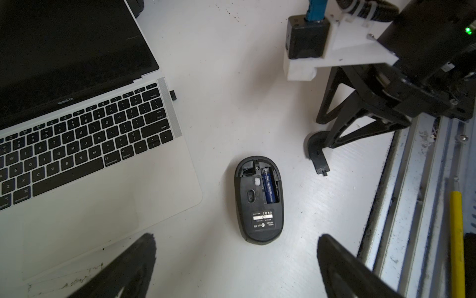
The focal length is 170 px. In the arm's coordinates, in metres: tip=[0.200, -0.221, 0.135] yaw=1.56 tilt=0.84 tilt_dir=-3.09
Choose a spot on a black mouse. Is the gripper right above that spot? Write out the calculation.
Black mouse: at (258, 201)
Going straight down, the gripper lands at: (243, 229)
Offset right in the image ~ 0.018 m
Offset up in the image ~ 0.028 m
Image right, in the arm's axes = (cos(yaw), sin(yaw)) = (cos(1.56), sin(1.56)) = (0.011, 1.000)
Image up, in the arm's axes = (-sin(yaw), cos(yaw)) = (-1.000, 0.011)
Move = offset right * image right + offset up * image up = 0.018 * (0.011, 1.000) + 0.028 * (-1.000, 0.011) = (-0.028, 0.018) m
Target = tip + move = (0.200, -0.221) + (-0.028, 0.018) = (0.172, -0.203) m
Length of the move = sqrt((-0.028)**2 + 0.018**2) = 0.033 m
Lined up (within 0.02 m)? 0.033 >= 0.02, so no
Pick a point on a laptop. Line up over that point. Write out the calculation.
Laptop: at (77, 129)
Going straight down, the gripper lands at: (243, 229)
Offset right in the image ~ -0.247 m
Offset up in the image ~ 0.128 m
Image right, in the arm's axes = (cos(yaw), sin(yaw)) = (cos(1.56), sin(1.56)) = (0.011, 1.000)
Image up, in the arm's axes = (-sin(yaw), cos(yaw)) = (-1.000, 0.011)
Move = offset right * image right + offset up * image up = -0.247 * (0.011, 1.000) + 0.128 * (-1.000, 0.011) = (-0.131, -0.246) m
Target = tip + move = (0.200, -0.221) + (-0.131, -0.246) = (0.069, -0.467) m
Length of the move = sqrt((-0.131)**2 + (-0.246)**2) = 0.279 m
Lined up before the move (within 0.02 m)? 0.279 >= 0.02, so no
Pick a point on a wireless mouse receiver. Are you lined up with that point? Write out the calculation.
Wireless mouse receiver: at (173, 95)
Going straight down, the gripper lands at: (243, 229)
Offset right in the image ~ -0.108 m
Offset up in the image ~ 0.181 m
Image right, in the arm's axes = (cos(yaw), sin(yaw)) = (cos(1.56), sin(1.56)) = (0.011, 1.000)
Image up, in the arm's axes = (-sin(yaw), cos(yaw)) = (-1.000, 0.011)
Move = offset right * image right + offset up * image up = -0.108 * (0.011, 1.000) + 0.181 * (-1.000, 0.011) = (-0.182, -0.106) m
Target = tip + move = (0.200, -0.221) + (-0.182, -0.106) = (0.018, -0.327) m
Length of the move = sqrt((-0.182)**2 + (-0.106)**2) = 0.211 m
Lined up (within 0.02 m)? 0.211 >= 0.02, so no
